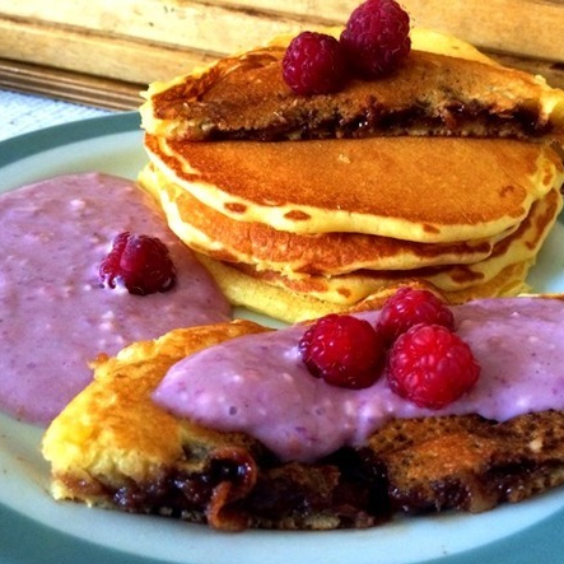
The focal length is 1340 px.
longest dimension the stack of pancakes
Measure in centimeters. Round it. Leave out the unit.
11

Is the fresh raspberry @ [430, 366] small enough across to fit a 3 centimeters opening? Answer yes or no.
yes

